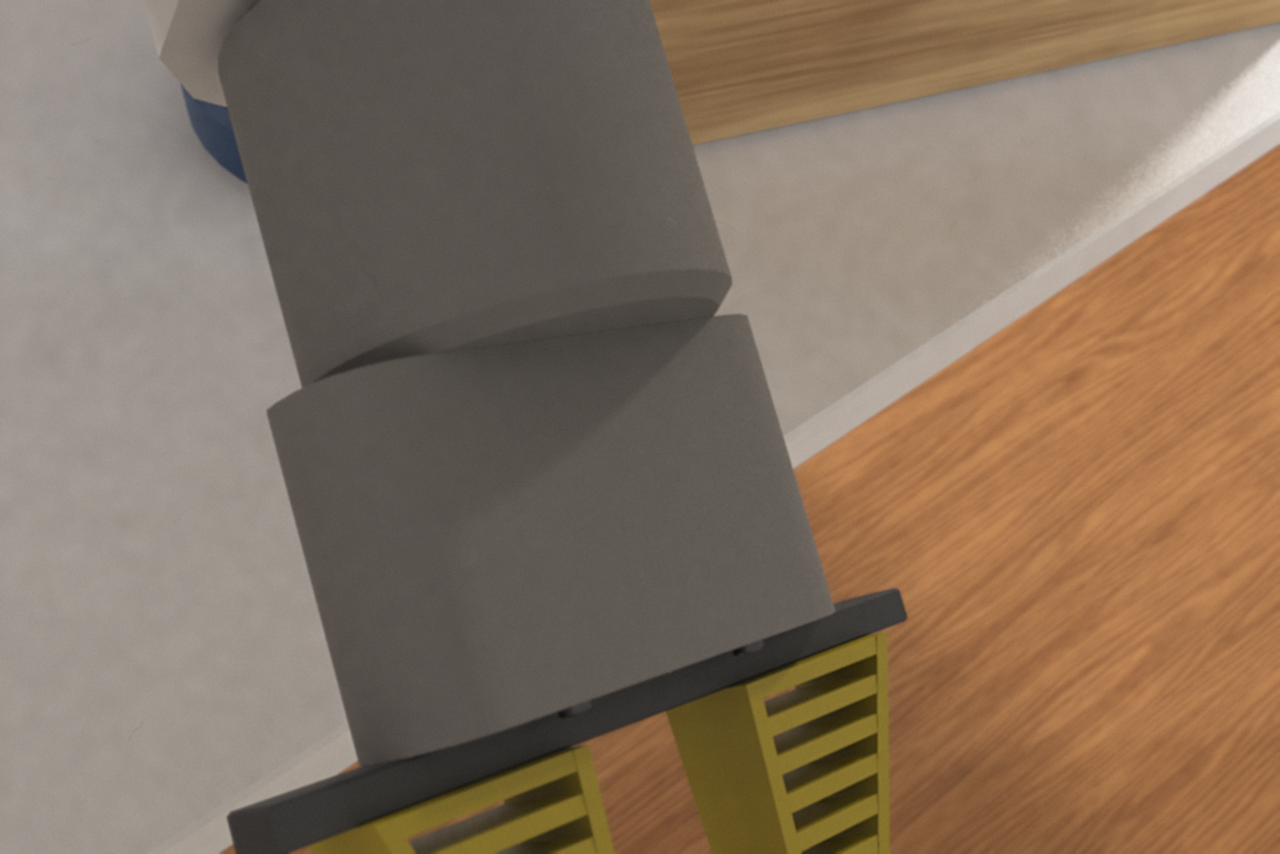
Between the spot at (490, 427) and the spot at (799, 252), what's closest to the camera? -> the spot at (490, 427)
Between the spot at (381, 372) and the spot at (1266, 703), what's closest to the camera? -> the spot at (381, 372)
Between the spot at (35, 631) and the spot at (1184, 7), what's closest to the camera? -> the spot at (35, 631)
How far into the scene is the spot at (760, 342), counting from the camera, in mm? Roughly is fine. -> about 559 mm
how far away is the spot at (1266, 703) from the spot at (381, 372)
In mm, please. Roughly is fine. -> about 1258 mm
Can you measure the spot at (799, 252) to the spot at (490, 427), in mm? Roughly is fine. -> about 402 mm
